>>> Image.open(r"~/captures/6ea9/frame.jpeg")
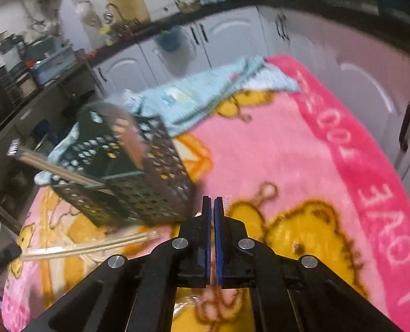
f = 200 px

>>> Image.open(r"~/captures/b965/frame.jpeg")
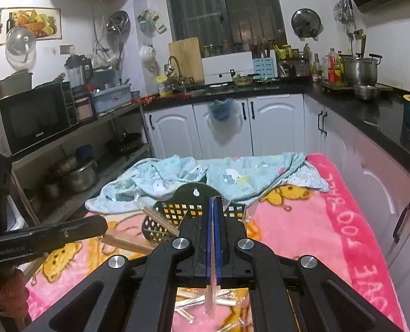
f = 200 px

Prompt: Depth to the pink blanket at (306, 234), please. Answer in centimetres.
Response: 38.1 centimetres

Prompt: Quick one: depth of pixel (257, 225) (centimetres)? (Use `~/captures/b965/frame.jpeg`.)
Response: 44.8 centimetres

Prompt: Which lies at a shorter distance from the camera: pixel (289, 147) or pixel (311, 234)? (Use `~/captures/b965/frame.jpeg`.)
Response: pixel (311, 234)

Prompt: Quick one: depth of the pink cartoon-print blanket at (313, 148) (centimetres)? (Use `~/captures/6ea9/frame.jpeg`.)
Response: 25.9 centimetres

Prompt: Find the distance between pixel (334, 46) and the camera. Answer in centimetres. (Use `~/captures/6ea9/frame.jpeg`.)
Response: 37.5 centimetres

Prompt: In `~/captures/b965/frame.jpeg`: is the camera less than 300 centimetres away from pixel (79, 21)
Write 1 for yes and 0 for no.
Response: 1

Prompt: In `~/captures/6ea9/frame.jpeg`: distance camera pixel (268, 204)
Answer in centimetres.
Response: 23.3 centimetres

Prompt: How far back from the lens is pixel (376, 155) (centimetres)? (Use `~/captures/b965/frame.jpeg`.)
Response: 41.7 centimetres

